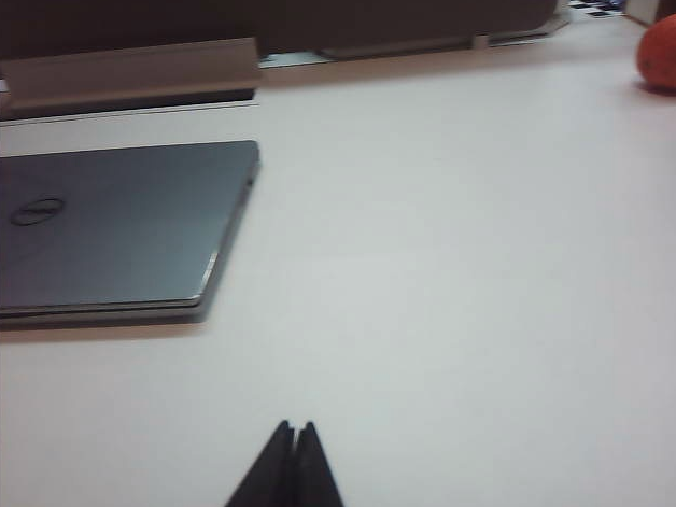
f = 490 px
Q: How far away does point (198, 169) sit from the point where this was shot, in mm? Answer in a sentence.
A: The distance from the camera to point (198, 169) is 433 mm.
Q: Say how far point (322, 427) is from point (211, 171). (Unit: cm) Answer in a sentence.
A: The Euclidean distance from point (322, 427) to point (211, 171) measures 26.5 cm.
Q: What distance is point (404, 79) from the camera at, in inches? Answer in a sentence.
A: In this image, the depth of point (404, 79) is roughly 25.1 in.
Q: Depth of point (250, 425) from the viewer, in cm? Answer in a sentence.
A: The distance between the lens and point (250, 425) is 24.2 cm.
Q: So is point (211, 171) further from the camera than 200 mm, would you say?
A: Yes
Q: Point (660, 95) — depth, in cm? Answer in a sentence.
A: In camera coordinates, point (660, 95) has a depth of 51.7 cm.
